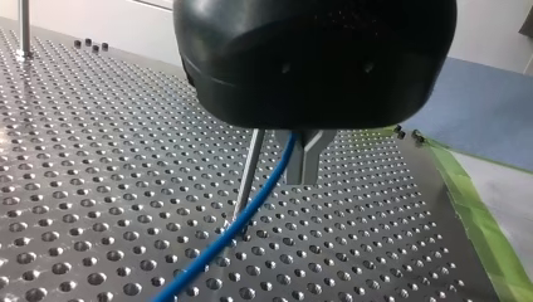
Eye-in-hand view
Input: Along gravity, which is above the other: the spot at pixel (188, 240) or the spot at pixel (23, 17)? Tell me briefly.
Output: It's the spot at pixel (23, 17).
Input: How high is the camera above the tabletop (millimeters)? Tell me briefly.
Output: The camera is at 162 millimeters.
